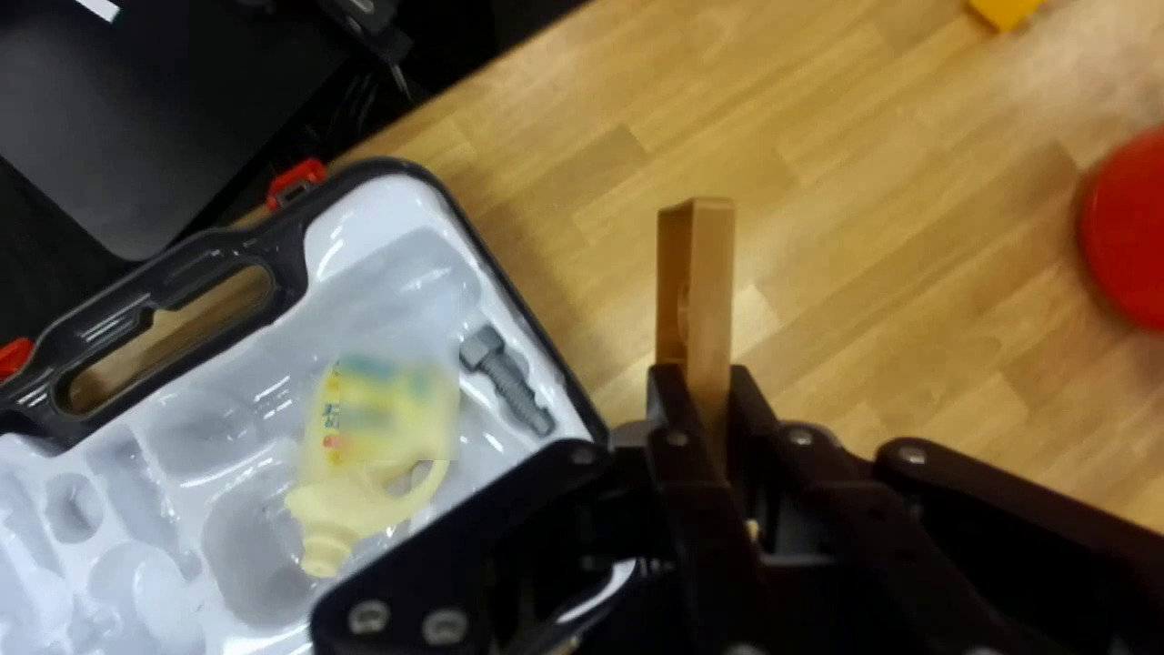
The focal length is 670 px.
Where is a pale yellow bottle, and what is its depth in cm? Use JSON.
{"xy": [382, 421], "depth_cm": 27.8}
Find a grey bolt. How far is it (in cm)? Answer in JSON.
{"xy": [486, 360], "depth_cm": 29.6}
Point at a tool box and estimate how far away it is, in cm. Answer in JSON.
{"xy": [151, 538], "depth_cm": 27.8}
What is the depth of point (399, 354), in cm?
29.8
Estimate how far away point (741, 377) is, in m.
0.160
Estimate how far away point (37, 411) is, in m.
0.283
